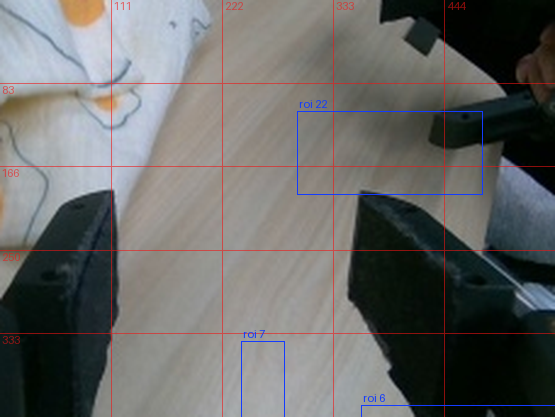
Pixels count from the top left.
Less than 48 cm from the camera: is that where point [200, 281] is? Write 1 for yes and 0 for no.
1
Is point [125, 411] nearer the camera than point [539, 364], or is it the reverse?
point [539, 364]
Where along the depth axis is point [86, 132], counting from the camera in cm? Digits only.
18.3
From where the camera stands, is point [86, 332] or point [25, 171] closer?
point [86, 332]
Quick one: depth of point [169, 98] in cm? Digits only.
22.5
